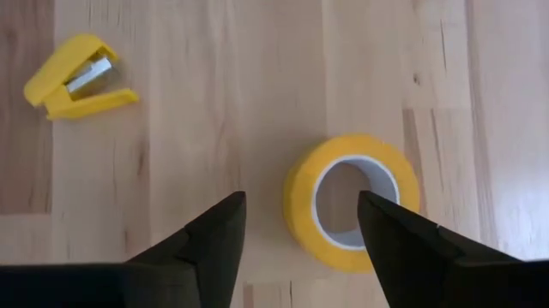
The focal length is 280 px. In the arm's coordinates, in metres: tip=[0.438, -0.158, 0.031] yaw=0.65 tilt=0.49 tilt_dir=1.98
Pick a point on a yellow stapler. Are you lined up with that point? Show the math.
Yellow stapler: at (75, 78)
Going straight down, the gripper lands at: (301, 200)
Offset right in the image ≈ -0.099 m
Offset up in the image ≈ 0.054 m
Image right, in the arm's axes = (cos(yaw), sin(yaw)) = (cos(0.65), sin(0.65)) = (0.796, 0.605)
Image up, in the arm's axes = (-sin(yaw), cos(yaw)) = (-0.605, 0.796)
Move = offset right * image right + offset up * image up = -0.099 * (0.796, 0.605) + 0.054 * (-0.605, 0.796) = (-0.111, -0.017) m
New position = tip + move = (0.438, -0.158) + (-0.111, -0.017) = (0.327, -0.175) m
Distance to move = sqrt((-0.111)^2 + (-0.017)^2) = 0.112 m
Lined up (within 0.02 m)? 0.112 >= 0.02, so no
